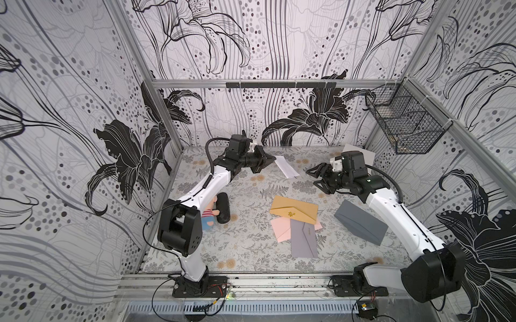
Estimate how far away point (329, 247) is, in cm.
84.9
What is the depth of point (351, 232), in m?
0.872
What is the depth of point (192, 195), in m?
0.511
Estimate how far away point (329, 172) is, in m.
0.711
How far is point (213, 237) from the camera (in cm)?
87.9
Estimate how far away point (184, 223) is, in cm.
45.9
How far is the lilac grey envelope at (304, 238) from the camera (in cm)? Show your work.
Opposite edges: (291, 238), (316, 238)
Real size ~ 11.3 cm
Apparent size = 316 - 291 = 25 px
Focal length ~ 200 px
Distance from the camera = focal length * real size / apparent size = 200 * 11.3 / 25 = 90.4 cm
